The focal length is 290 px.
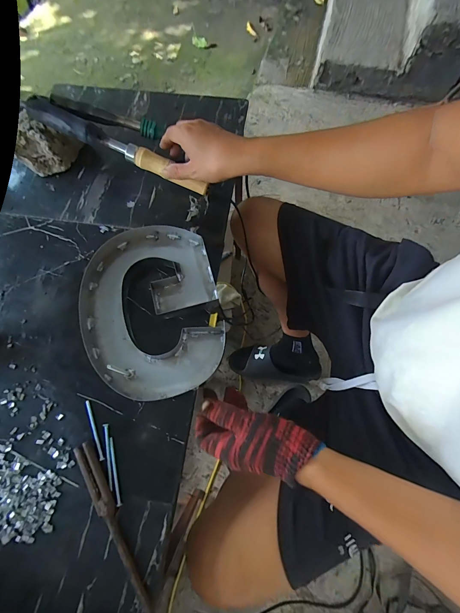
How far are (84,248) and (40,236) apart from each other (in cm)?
8.0

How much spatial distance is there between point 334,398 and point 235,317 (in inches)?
22.93

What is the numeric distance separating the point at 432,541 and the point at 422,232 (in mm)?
1178

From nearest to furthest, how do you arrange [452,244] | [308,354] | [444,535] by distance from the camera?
[444,535], [308,354], [452,244]

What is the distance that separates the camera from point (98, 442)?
1.213 feet

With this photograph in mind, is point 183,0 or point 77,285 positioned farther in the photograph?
point 183,0

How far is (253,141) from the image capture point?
0.382m

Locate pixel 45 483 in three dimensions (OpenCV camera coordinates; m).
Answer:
(-0.223, 0.214, 0.356)

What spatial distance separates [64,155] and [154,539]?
0.582 m

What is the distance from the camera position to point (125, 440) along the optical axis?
374 mm

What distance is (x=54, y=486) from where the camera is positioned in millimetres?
356

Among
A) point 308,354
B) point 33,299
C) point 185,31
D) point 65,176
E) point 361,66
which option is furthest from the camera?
point 185,31

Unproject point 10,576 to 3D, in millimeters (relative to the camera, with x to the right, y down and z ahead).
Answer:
(-241, 297, 324)

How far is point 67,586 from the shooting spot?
1.058 feet

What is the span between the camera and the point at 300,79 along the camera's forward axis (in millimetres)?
1695

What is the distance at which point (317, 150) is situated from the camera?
36.8 centimetres

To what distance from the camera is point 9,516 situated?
0.345m

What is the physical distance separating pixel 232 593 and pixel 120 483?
7.29 inches

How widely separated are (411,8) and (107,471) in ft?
7.779

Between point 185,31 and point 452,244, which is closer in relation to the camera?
point 452,244

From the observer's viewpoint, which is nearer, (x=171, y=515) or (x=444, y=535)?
(x=444, y=535)

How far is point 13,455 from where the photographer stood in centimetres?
36.9

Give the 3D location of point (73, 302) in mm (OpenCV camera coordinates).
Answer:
(-232, -6, 436)
